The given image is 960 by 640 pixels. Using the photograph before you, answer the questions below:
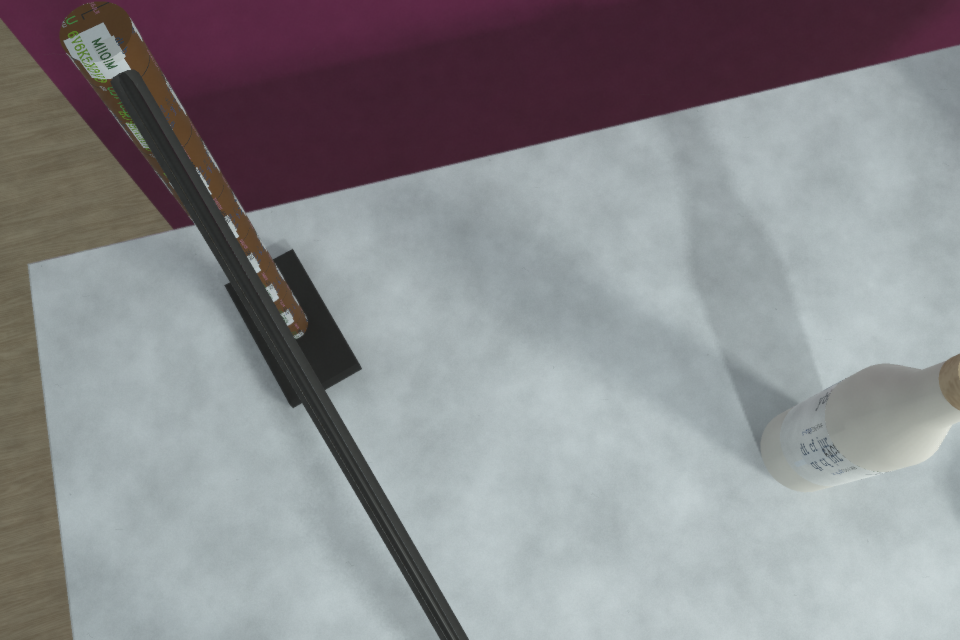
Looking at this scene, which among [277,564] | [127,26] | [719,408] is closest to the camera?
[127,26]

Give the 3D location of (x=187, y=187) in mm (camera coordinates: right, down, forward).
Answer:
(-107, -49, 308)

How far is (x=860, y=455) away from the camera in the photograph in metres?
0.48

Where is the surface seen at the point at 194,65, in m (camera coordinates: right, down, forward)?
(-0.297, -0.265, 0.876)

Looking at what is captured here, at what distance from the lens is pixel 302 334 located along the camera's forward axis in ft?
2.02

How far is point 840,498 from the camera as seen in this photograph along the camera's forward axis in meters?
0.60

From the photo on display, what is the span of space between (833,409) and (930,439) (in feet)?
0.19

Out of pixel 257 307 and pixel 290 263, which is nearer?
pixel 257 307

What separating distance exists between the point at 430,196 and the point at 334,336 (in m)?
0.14

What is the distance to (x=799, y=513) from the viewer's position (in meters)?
0.60

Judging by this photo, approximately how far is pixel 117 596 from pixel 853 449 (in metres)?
0.48

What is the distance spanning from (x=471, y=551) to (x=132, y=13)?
0.58m

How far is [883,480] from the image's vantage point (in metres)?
0.61

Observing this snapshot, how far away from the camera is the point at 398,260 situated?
653mm

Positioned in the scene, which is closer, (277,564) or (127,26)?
(127,26)

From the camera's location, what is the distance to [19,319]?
1.40 metres

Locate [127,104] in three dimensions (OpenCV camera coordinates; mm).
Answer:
(-127, -78, 303)

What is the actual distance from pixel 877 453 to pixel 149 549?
474 millimetres

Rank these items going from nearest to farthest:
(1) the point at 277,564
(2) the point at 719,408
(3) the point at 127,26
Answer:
(3) the point at 127,26 → (1) the point at 277,564 → (2) the point at 719,408

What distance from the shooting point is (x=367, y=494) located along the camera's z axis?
34.1 centimetres

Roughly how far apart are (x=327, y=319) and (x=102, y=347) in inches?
6.71

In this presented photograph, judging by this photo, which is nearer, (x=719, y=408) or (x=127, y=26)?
(x=127, y=26)

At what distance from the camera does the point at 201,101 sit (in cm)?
93.6
